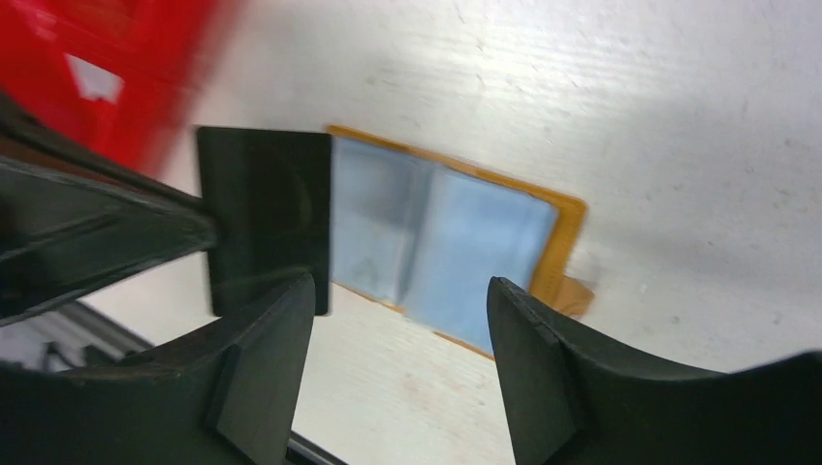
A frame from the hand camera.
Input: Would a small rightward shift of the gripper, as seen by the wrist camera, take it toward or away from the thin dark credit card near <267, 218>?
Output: away from
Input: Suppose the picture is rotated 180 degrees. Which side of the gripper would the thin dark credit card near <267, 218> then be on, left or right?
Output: right
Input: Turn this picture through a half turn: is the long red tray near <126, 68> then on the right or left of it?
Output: right
